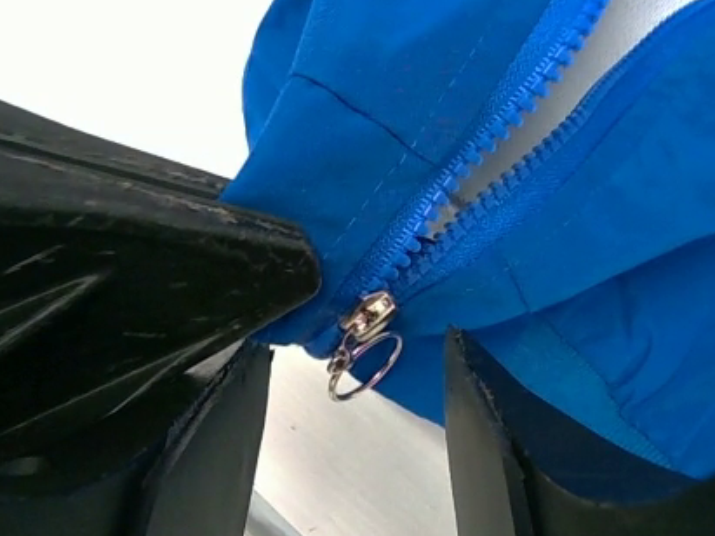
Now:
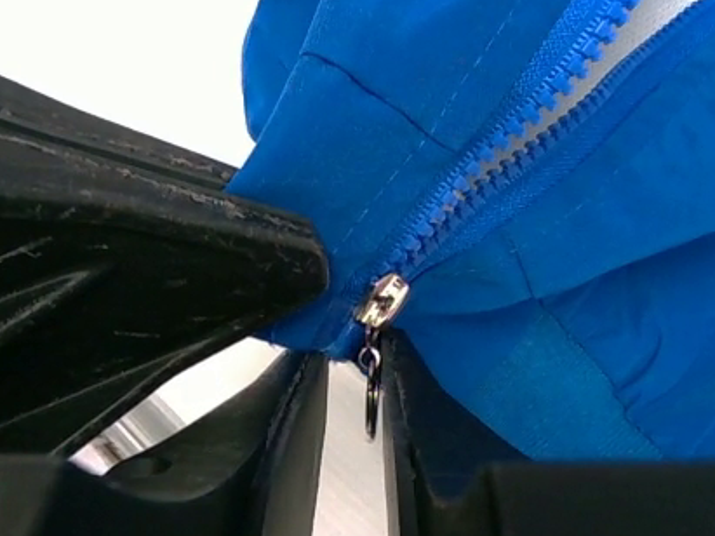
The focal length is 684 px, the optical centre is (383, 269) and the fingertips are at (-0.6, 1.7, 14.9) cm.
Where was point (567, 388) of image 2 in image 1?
[564, 391]
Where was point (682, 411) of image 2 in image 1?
[675, 407]
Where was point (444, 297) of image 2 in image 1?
[441, 316]
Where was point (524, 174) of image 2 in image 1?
[512, 195]
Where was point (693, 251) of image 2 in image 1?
[676, 253]
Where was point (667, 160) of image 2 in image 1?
[646, 173]
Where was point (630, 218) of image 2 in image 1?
[617, 230]
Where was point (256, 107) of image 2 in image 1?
[255, 127]
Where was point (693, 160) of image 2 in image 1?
[672, 172]
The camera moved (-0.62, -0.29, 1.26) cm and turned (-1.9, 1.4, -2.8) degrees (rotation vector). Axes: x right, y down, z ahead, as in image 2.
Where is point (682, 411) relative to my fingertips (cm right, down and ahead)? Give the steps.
In image 1: (675, 407)
Lens distortion: small
Without the rotation = (675, 407) rotated by (1.9, -1.4, 2.8) degrees = (647, 396)
Disparity in x = 647 - 682 = -35 px
Pixels from centre = 647 - 383 = 264 px
Depth = (focal length * move right - pixels from centre * move ahead) / disparity = (684 * (-0.62) - 264 * 1.26) / (-35) = (-424.08 - 332.64) / (-35) = -756.72 / (-35) = 21.6 cm
Right of the camera = (x - centre x) * depth / focal length = (682 - 383) * 21.6 / 684 = 9.4 cm
Down from the camera = (y - centre y) * depth / focal length = (411 - 269) * 21.6 / 684 = 4.5 cm
Offset = (right, down, depth) - fingertips = (9.4, 4.5, 21.6) - (-0.6, 1.7, 14.9) = (10.0, 2.8, 6.7) cm
Between the fingers? no
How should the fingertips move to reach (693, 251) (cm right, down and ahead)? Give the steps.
In image 1: (676, 253)
Lens distortion: small
Without the rotation = (676, 253) rotated by (1.9, -1.4, 2.8) degrees = (658, 244)
Disparity in x = 658 - 693 = -35 px
Pixels from centre = 658 - 383 = 275 px
Depth = (focal length * move right - pixels from centre * move ahead) / disparity = (684 * (-0.62) - 275 * 1.26) / (-35) = (-424.08 - 346.5) / (-35) = -770.58 / (-35) = 22.0 cm
Right of the camera = (x - centre x) * depth / focal length = (693 - 383) * 22.0 / 684 = 10.0 cm
Down from the camera = (y - centre y) * depth / focal length = (251 - 269) * 22.0 / 684 = -0.6 cm
Offset = (right, down, depth) - fingertips = (10.0, -0.6, 22.0) - (-0.6, 1.7, 14.9) = (10.6, -2.3, 7.1) cm
Between the fingers? no
